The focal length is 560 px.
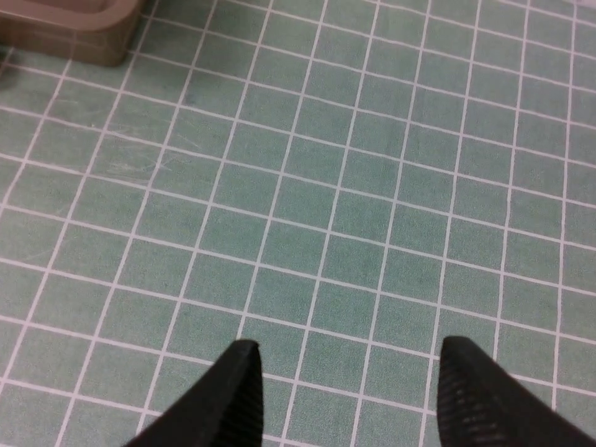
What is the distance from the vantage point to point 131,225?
443 millimetres

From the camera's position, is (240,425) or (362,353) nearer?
(240,425)

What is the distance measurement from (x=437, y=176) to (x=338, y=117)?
0.330 ft

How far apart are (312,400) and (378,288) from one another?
99 millimetres

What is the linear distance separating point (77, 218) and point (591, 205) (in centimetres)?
42.8

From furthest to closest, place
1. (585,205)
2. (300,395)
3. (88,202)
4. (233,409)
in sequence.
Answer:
(585,205)
(88,202)
(300,395)
(233,409)

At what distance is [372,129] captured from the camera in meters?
0.492

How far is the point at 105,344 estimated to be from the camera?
0.410 m

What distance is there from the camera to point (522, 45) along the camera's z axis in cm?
54.1

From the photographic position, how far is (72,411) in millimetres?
393

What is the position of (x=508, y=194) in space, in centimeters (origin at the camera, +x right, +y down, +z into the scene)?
(18.2, -2.6, 48.0)

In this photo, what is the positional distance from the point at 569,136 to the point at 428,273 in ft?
0.648

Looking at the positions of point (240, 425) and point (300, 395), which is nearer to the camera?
point (240, 425)

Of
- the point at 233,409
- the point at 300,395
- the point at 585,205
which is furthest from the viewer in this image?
the point at 585,205

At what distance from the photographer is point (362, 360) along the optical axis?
0.418 meters

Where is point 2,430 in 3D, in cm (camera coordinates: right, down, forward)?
(-19.6, 13.8, 38.5)

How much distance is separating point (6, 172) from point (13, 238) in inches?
2.15

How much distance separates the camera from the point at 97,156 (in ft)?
1.517

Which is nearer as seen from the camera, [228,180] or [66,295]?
[66,295]

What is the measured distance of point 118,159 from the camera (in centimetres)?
46.2

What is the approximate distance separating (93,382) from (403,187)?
281 millimetres

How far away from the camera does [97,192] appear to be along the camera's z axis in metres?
0.451

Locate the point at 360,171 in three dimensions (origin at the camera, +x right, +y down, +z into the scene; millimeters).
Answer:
(53, -45, 477)
